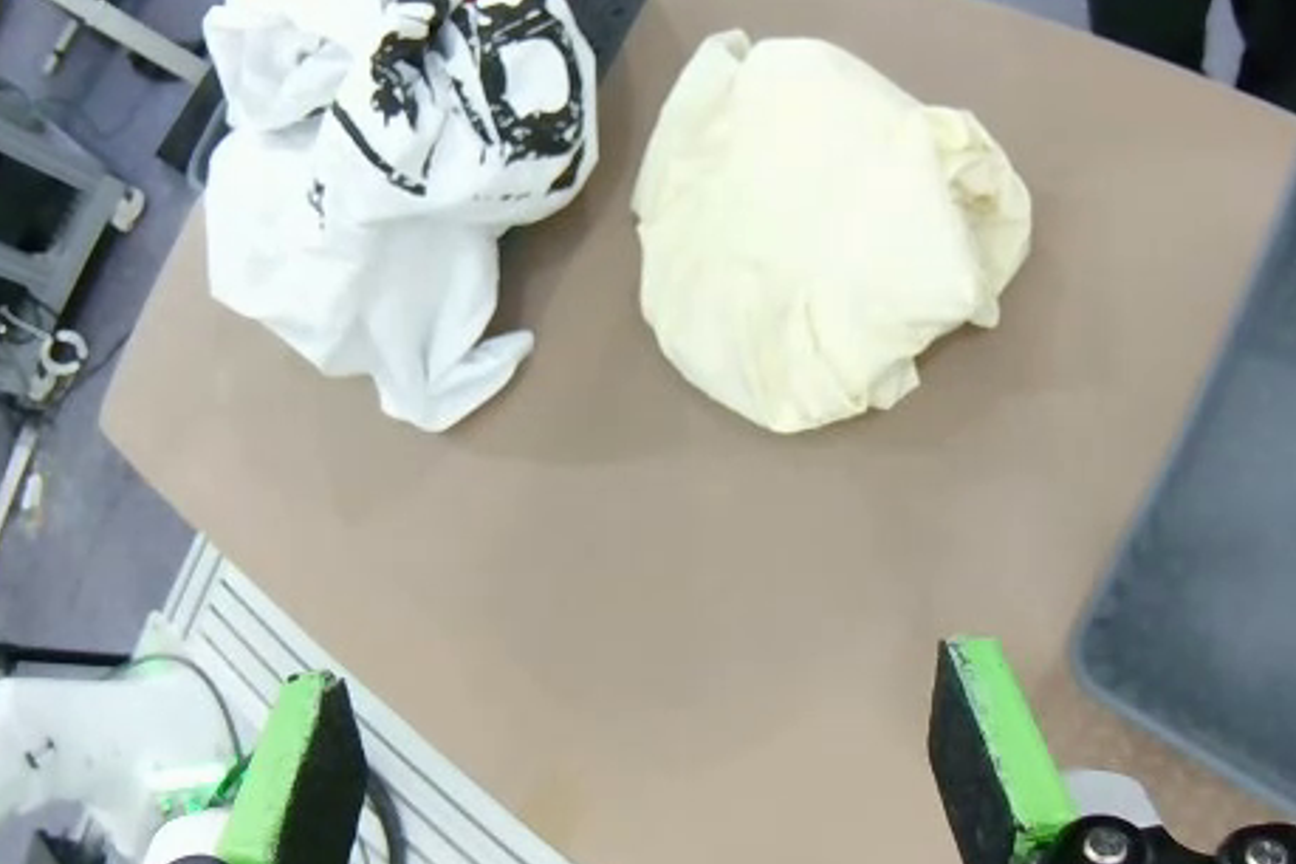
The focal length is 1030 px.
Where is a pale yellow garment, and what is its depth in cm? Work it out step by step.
Position in the image: (834, 221)
Edge pixels: (732, 407), (895, 88)
Apparent size = sqrt((895 - 732)^2 + (407 - 88)^2) = 358 px
Physical size: about 20.5 cm
Distance = focal length * physical size / apparent size = 1030 * 20.5 / 358 = 59.0 cm
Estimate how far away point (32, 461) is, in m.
2.256
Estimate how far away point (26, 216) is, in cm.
216.4
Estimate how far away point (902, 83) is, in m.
0.612
